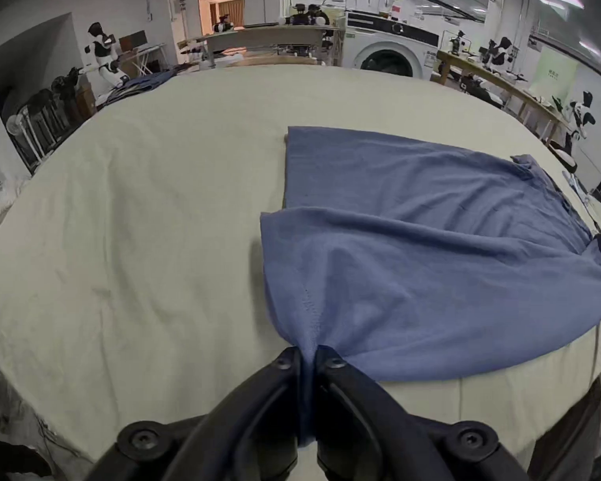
1. distance from camera to the point at (465, 195), in meters?
0.245 m.
2. How far is the point at (293, 201) from where the picture was taken, in meters?
0.226 m.
3. what is distance of the point at (194, 80) to the camera
Measure in meters.
0.606 m.
4. What is the depth value of the point at (413, 346), in meters?
0.140 m.
